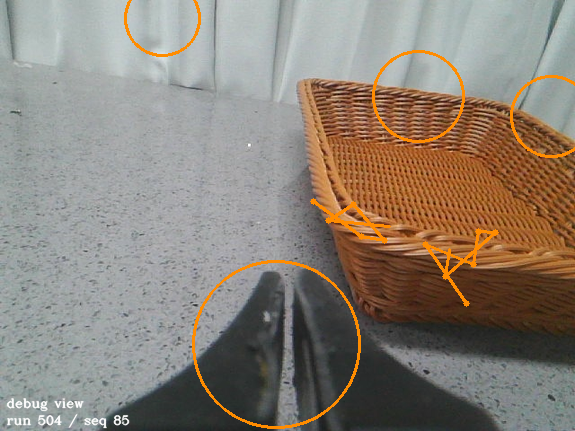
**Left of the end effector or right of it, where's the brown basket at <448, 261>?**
right

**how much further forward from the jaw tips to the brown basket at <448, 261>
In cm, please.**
6.4 centimeters

